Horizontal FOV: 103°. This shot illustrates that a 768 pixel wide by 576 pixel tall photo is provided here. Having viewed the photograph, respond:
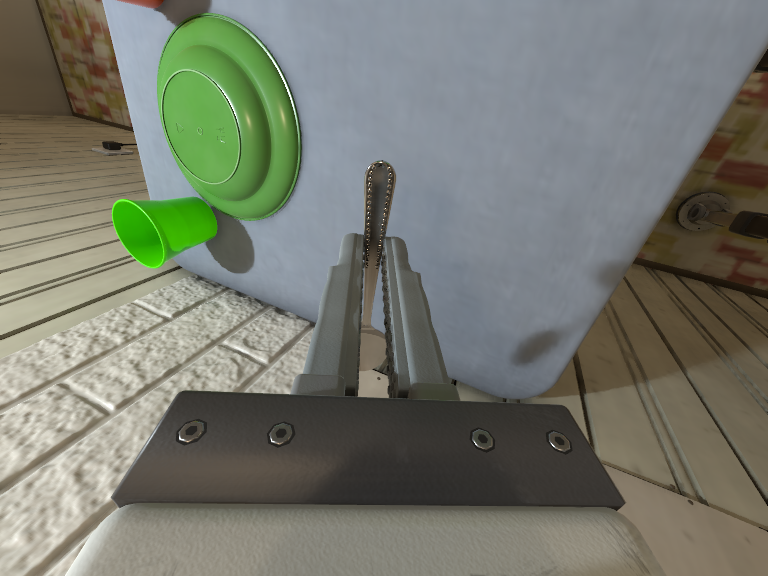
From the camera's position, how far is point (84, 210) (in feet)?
2.134

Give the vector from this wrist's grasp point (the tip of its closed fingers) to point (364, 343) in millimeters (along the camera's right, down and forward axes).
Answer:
(-9, 63, 64)

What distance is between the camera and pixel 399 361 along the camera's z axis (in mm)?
87

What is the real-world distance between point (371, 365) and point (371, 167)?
0.156 m

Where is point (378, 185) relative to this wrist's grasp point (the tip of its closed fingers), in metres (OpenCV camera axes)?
(0.003, -0.026, -0.025)

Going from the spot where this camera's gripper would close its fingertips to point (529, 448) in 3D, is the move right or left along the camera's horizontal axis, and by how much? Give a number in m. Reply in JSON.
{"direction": "right", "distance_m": 0.033}

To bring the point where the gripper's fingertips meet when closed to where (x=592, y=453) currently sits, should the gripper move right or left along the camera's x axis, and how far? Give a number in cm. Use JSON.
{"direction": "right", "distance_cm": 4.5}

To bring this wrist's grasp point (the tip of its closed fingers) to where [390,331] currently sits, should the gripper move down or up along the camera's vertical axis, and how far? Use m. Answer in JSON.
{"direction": "down", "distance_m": 0.036}

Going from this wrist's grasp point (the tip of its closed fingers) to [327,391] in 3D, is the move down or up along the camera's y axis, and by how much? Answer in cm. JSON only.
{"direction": "down", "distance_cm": 4.5}

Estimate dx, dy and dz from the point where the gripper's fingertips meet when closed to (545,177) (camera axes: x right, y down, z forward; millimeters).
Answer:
(140, -71, 88)

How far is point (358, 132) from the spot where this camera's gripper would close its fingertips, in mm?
187

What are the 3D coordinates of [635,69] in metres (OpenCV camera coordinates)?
(0.171, -0.148, 0.208)

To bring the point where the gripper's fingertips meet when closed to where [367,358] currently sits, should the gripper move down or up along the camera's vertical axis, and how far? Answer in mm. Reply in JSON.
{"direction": "down", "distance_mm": 76}

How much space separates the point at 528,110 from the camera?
9.45 inches

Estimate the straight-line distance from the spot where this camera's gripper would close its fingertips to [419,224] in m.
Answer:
0.160

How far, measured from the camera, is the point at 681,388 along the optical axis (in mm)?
443

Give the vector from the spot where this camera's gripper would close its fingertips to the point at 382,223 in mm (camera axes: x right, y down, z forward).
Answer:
(5, -11, -14)

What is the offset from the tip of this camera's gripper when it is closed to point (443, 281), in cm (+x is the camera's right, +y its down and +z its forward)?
(7.0, 1.4, 16.5)
